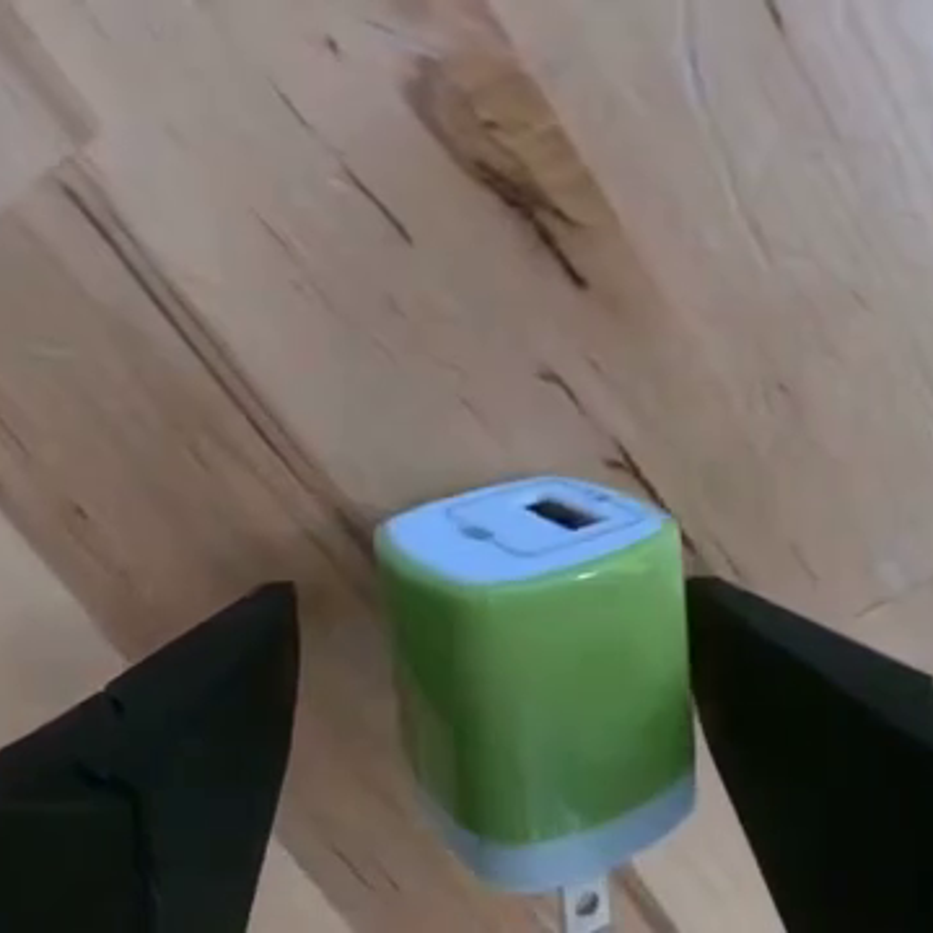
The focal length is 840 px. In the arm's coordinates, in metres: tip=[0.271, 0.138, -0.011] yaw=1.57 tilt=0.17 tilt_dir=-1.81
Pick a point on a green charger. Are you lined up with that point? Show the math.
Green charger: at (542, 680)
Going straight down, the gripper lands at: (512, 615)
Offset right in the image: about 0.005 m
Offset up in the image: about 0.006 m, after correcting for the viewing angle (in raw pixels, the point is below the landing spot)
Image right, in the arm's axes = (cos(yaw), sin(yaw)) = (cos(1.57), sin(1.57)) = (0.001, 1.000)
Image up, in the arm's axes = (-sin(yaw), cos(yaw)) = (-1.000, 0.001)
Move = offset right * image right + offset up * image up = 0.005 * (0.001, 1.000) + 0.006 * (-1.000, 0.001) = (-0.006, 0.005) m
Goal = tip + move = (0.271, 0.138) + (-0.006, 0.005) = (0.265, 0.143) m
Distance to move = sqrt((-0.006)^2 + 0.005^2) = 0.008 m
Lined up (within 0.02 m)? 0.008 < 0.02, so yes
